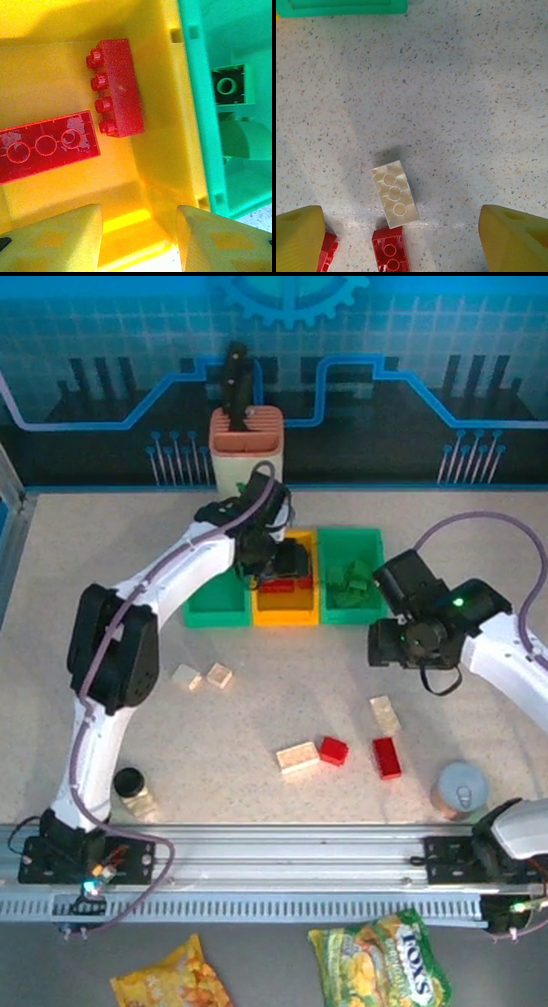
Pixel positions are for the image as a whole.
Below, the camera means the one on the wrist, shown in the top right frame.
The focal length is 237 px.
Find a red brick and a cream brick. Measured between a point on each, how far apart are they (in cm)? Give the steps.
Red brick: at (392, 251), depth: about 24.1 cm
Cream brick: at (395, 193), depth: about 23.6 cm
Difference in the image plane: about 6.1 cm
Depth difference = 24.1 - 23.6 = 0.5 cm
Straight-line distance = sqrt(difference in the image plane^2 + depth difference^2) = sqrt(6.1^2 + 0.5^2) = 6.1 cm
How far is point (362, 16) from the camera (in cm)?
24.5
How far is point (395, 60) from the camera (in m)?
0.248
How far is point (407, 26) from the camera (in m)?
0.245
